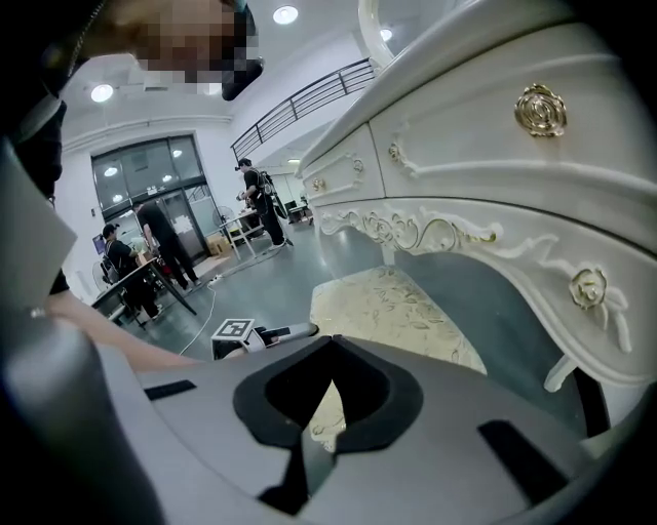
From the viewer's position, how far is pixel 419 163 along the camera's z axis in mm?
146

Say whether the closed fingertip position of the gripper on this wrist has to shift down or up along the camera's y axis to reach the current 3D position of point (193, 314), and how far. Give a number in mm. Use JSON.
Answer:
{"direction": "down", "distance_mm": 541}

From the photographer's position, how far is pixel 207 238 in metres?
4.325

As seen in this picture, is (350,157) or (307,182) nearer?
(350,157)

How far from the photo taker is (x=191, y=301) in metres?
1.628

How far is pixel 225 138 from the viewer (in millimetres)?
4209

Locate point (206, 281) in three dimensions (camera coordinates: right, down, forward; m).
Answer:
(-2.139, 0.354, 2.211)

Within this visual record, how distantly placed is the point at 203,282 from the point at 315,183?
2910 mm

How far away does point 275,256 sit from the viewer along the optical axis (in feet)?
7.625

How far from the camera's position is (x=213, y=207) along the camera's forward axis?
445.1 centimetres

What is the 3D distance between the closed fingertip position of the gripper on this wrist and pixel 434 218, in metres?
0.167

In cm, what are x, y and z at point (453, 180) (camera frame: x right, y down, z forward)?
(11.8, -7.8, 12.0)

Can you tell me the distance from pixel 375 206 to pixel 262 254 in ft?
8.888

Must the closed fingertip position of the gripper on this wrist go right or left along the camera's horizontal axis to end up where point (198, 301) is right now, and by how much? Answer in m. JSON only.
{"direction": "left", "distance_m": 1.685}

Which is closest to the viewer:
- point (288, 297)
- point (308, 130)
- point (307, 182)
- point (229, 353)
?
point (229, 353)

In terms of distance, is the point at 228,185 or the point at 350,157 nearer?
the point at 350,157

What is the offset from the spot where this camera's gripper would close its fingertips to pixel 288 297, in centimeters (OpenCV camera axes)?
(-35.0, 25.3, 112.3)

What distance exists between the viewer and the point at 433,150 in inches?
4.79

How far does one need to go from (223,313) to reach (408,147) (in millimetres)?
1670

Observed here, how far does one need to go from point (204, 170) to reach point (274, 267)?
16.885 ft

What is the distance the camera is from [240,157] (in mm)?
4600

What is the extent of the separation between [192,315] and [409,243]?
2.085m

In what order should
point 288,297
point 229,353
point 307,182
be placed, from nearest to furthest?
1. point 229,353
2. point 307,182
3. point 288,297

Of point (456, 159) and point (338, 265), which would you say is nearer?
point (456, 159)

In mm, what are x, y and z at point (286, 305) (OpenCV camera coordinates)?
(-350, 342, 1143)

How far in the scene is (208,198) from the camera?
431.3cm

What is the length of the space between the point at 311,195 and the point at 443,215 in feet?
1.332
